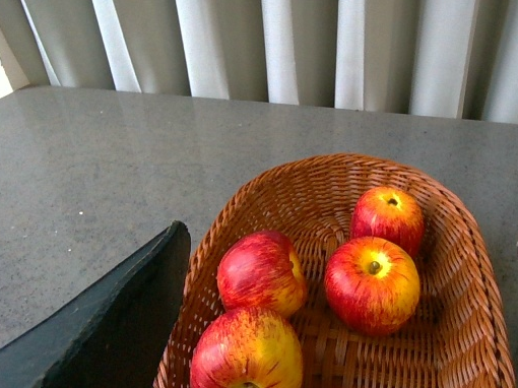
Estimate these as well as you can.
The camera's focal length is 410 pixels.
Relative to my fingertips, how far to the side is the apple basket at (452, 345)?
right by 97 mm
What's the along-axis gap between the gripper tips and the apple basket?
113 mm
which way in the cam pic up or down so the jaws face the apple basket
down
